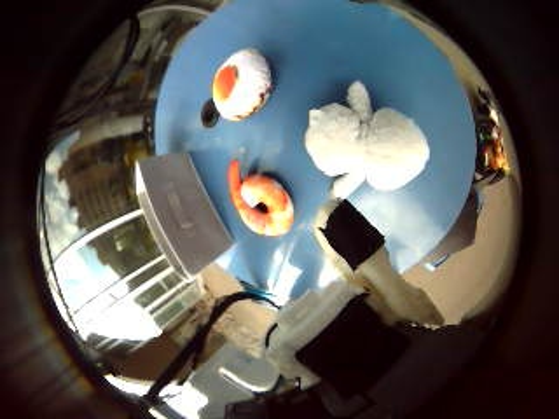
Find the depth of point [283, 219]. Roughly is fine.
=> 0.21 m
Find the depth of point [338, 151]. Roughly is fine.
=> 0.12 m
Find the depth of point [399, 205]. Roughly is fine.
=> 0.15 m
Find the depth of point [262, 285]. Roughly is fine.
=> 0.40 m
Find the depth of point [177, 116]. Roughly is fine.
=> 0.31 m
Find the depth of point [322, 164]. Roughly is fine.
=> 0.14 m
